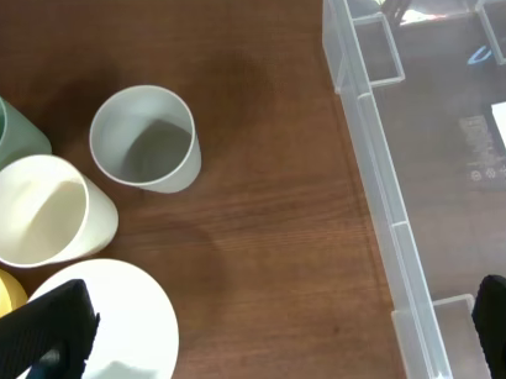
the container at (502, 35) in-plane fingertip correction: 223 millimeters right, then 4 millimeters up.
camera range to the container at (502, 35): 414 millimeters.
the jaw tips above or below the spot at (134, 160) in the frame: Below.
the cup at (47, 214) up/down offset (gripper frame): 121 millimeters down.
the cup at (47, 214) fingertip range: 320 millimeters.
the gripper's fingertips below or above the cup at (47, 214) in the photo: Below.
